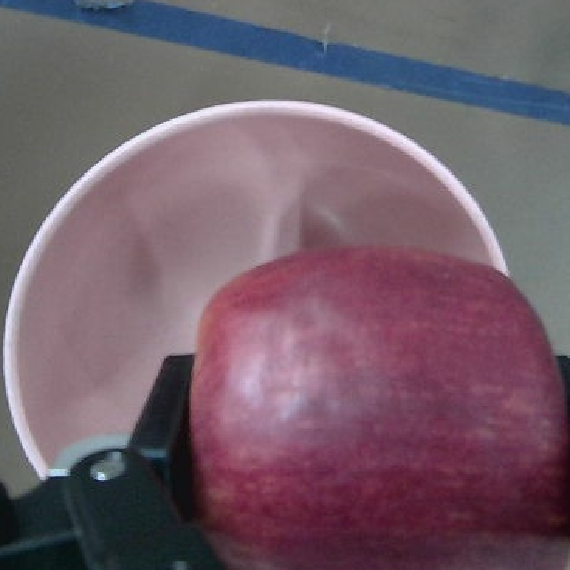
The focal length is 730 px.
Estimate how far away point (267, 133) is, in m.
0.205
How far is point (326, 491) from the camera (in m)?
0.115
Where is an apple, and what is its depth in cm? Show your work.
Pixel: (380, 432)
Edge pixels: (189, 418), (566, 418)
Size in pixels = 566 - 189 = 377 px
True size ≈ 6.5 cm
Distance = focal length · true size / size in pixels = 730 · 6.5 / 377 = 12.6 cm
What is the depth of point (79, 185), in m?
0.181
